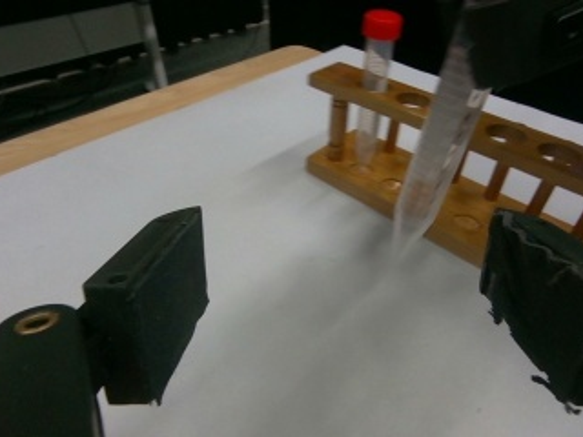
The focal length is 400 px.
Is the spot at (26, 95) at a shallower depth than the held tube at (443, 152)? No
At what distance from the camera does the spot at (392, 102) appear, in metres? 0.25 metres
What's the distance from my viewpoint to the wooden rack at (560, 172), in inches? 8 inches
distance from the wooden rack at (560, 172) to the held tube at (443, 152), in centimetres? 10 centimetres
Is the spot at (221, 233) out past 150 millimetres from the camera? Yes
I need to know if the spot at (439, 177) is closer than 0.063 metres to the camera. No
